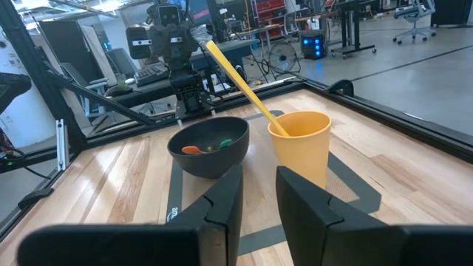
the yellow cup depth estimate (cm): 28.5
jaw tip to the black bowl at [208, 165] distance (cm): 27.1
the long yellow utensil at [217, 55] depth along approach from fingertips (cm): 11.1
the yellow cup L-R distance from jaws (cm): 6.4 right
Up/down to aim the fingers at the long yellow utensil (camera frame): up
the long yellow utensil horizontal offset from tool tip (cm): 2.8 left
